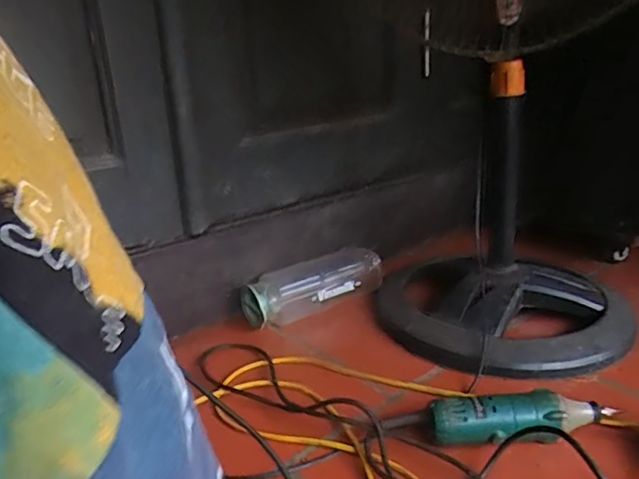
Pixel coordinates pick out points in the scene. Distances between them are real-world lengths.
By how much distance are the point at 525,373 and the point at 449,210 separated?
0.476m

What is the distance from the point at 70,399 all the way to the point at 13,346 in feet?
0.058

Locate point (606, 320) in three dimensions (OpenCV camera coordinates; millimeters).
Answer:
(413, 116, 793)

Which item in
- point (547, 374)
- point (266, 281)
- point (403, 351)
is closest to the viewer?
point (547, 374)

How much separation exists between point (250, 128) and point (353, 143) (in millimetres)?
247

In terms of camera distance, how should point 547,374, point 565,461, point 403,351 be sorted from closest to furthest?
1. point 565,461
2. point 547,374
3. point 403,351

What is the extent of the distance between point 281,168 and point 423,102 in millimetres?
334

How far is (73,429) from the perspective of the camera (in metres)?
0.128

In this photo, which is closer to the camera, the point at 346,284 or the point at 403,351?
the point at 403,351

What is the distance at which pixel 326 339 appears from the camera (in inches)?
35.41

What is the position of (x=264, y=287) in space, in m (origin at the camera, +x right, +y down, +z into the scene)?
(-0.091, 0.080, 0.909)

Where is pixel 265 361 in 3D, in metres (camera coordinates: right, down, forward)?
(-0.079, 0.177, 0.799)

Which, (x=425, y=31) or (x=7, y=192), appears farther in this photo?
(x=425, y=31)

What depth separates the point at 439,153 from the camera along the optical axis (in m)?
1.122

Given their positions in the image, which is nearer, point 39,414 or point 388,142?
point 39,414

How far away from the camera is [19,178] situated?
127 millimetres

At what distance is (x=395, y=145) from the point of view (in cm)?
113.2

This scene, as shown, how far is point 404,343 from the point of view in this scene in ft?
2.776

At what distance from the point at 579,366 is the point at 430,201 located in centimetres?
49.8

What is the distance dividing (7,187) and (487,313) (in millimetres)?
790

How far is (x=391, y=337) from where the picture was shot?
86.7cm

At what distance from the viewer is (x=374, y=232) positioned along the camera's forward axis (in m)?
1.182

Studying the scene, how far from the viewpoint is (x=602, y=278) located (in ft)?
3.341
